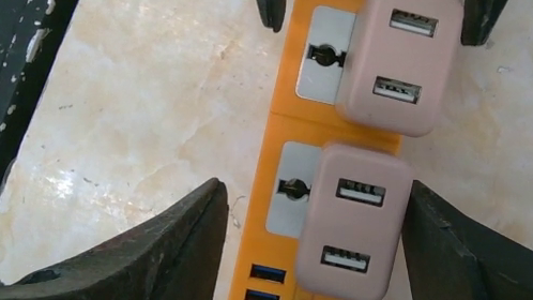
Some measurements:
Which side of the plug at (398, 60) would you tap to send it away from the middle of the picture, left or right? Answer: left
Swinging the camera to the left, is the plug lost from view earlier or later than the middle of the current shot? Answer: earlier
